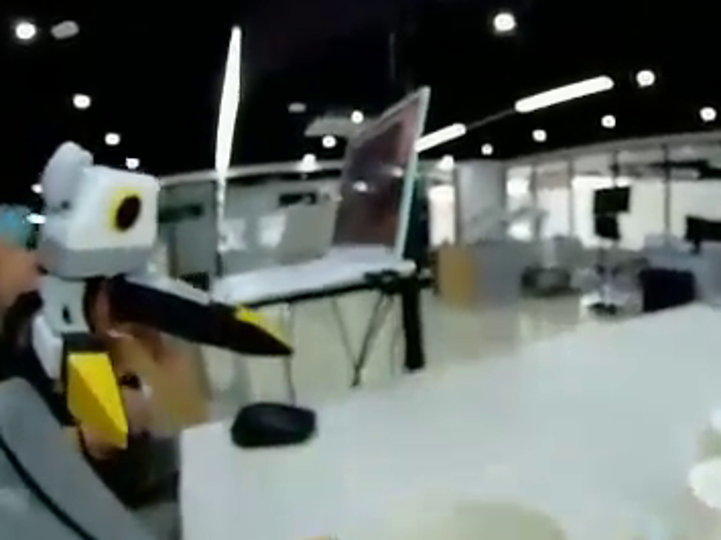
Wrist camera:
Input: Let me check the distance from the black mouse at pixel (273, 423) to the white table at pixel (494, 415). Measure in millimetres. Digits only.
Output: 236
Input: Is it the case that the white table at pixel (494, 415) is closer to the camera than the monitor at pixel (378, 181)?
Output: yes
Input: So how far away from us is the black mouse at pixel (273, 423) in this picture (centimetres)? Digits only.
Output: 42.2
